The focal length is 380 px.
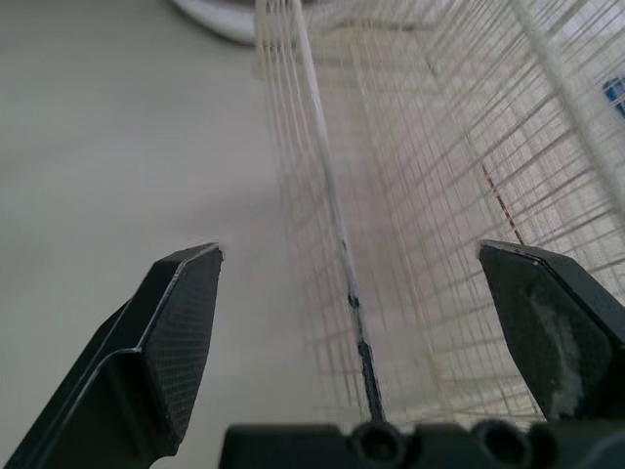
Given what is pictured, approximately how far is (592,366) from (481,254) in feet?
0.137

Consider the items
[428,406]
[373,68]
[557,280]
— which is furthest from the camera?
[373,68]

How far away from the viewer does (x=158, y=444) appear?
6.7 cm

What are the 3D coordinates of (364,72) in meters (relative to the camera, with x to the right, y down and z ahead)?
(0.039, -0.116, 0.281)

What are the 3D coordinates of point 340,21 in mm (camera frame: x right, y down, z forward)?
(22, -161, 293)

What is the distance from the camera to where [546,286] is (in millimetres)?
72

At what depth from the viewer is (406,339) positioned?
0.699 feet

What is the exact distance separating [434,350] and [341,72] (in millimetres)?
197

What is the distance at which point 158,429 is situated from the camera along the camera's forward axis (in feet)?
0.217

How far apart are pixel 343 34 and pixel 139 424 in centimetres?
29.3

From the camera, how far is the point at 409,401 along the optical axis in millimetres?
198

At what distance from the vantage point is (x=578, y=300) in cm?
6.5

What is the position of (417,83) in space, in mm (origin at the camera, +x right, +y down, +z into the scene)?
(80, -111, 289)

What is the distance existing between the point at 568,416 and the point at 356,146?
0.687 ft

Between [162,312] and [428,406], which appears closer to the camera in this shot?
[162,312]

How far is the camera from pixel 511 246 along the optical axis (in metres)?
0.090

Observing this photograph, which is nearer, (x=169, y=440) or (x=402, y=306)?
(x=169, y=440)

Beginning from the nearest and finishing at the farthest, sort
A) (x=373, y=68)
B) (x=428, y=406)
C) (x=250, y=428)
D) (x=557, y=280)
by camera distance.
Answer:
(x=250, y=428) → (x=557, y=280) → (x=428, y=406) → (x=373, y=68)

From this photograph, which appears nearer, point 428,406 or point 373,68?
point 428,406

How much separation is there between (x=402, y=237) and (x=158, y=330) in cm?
19.1

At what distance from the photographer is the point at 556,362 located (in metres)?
0.070

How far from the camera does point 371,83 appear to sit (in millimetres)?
279

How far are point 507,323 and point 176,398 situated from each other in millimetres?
73
